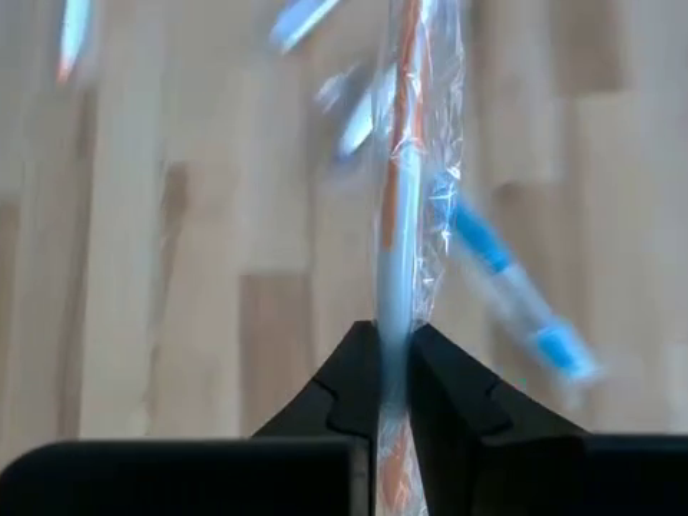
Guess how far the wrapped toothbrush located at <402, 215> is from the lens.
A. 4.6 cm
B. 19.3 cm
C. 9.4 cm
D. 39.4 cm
C

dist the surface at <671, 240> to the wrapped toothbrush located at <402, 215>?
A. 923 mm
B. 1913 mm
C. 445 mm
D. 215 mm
D

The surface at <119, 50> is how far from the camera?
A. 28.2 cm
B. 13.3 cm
A

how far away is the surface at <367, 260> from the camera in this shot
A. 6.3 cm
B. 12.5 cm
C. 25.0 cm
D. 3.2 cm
C

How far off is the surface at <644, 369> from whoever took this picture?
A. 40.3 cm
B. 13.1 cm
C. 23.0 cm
C

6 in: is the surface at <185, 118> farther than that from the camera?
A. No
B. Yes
B

